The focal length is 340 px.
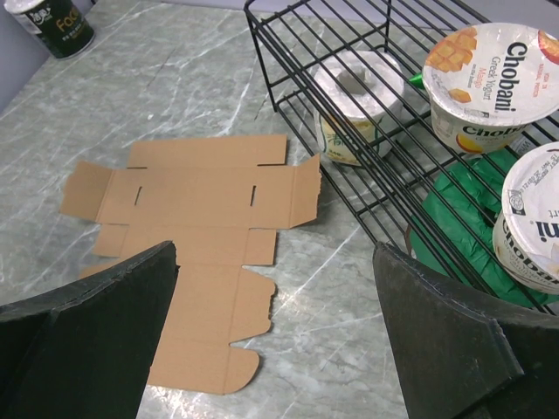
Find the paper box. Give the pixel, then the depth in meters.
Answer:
(188, 227), 0.460 meters

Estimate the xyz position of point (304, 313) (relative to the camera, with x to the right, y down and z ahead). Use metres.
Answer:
(0.020, 0.119, 0.383)

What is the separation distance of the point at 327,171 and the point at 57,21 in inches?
23.11

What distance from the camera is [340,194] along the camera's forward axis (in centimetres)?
43.0

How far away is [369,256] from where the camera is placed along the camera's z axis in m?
0.397

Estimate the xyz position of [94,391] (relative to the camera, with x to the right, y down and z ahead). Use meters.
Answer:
(-0.049, 0.047, 0.087)

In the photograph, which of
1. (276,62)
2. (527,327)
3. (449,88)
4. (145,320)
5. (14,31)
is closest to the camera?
(527,327)

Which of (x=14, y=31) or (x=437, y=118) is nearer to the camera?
(x=437, y=118)

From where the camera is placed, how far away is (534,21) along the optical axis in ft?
1.581

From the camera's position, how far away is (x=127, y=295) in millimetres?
104

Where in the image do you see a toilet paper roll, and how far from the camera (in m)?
(368,99), 0.357 m

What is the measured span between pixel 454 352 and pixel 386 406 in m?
0.305

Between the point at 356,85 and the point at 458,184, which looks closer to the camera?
the point at 458,184

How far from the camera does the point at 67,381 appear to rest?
7.7cm

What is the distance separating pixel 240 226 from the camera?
1.461ft

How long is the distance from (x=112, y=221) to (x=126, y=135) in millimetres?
154

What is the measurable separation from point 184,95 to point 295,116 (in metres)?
0.202

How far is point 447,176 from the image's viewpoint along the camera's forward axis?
0.272m

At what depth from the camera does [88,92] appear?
2.048 feet
